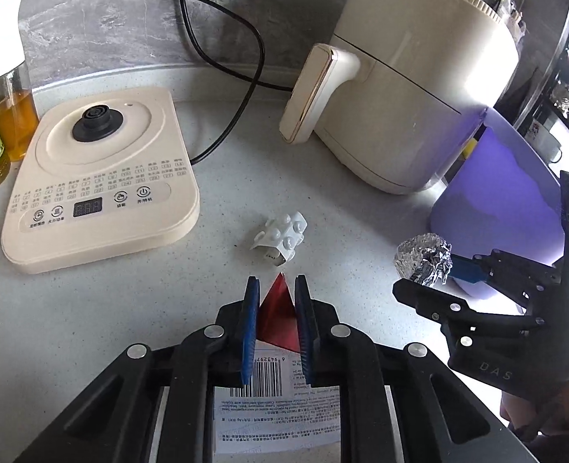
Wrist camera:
<question>Depth to the surface at (x=388, y=102), please. In centimetres, please.</question>
<answer>21.0</answer>
<question>What's the depth of the surface at (x=230, y=22) in this frame? In centimetres, please.</question>
<answer>23.6</answer>
<question>What is the distance between the camera and the surface at (x=342, y=201)? In centimetres, please.</question>
<answer>26.1</answer>
<question>what depth is the surface at (x=148, y=286) at
In centimetres, please.</question>
<answer>15.3</answer>
<question>Estimate the distance from the camera to the surface at (x=126, y=324). In centimetres, please.</question>
<answer>13.3</answer>
